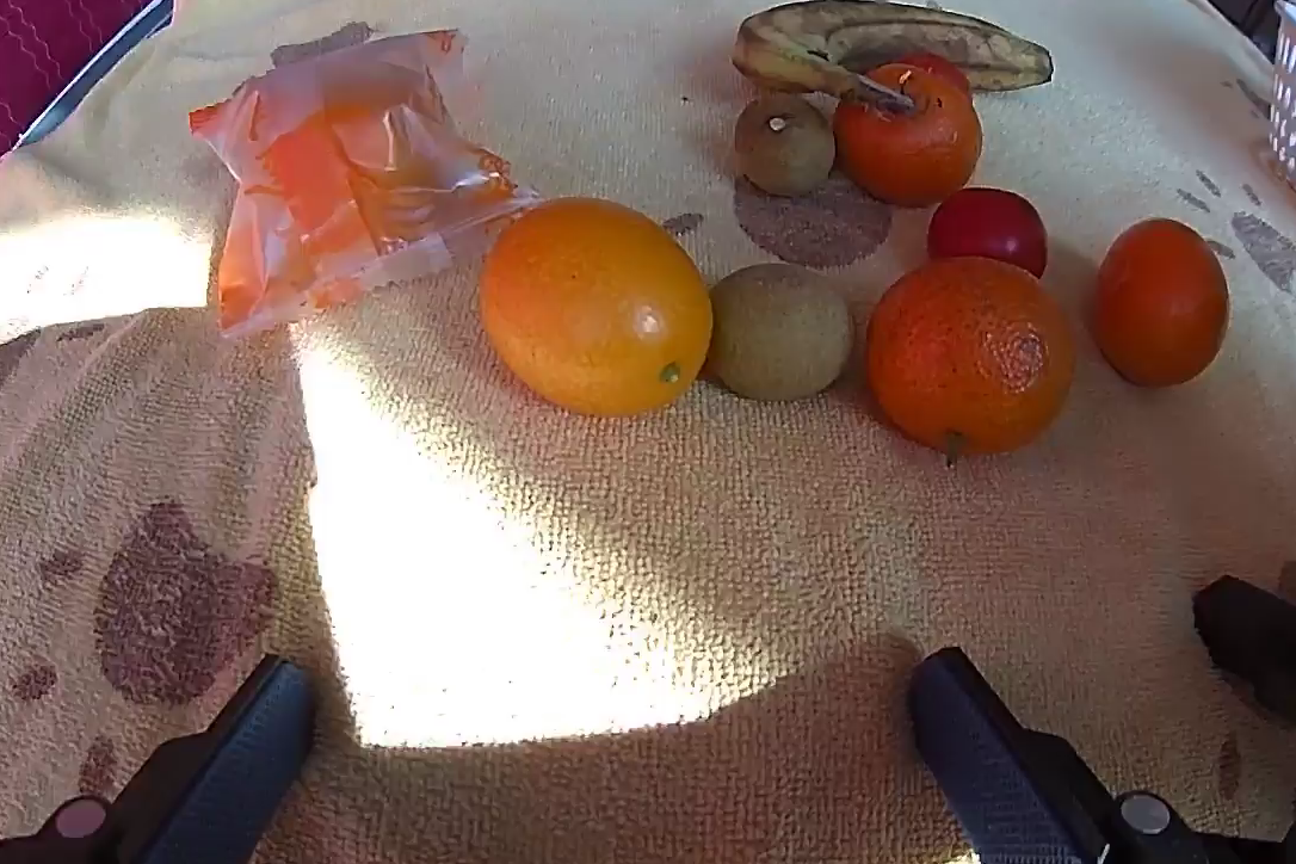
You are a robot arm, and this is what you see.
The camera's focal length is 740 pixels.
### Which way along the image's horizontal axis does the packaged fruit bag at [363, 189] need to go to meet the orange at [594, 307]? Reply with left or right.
right

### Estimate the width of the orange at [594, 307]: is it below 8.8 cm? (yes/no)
yes

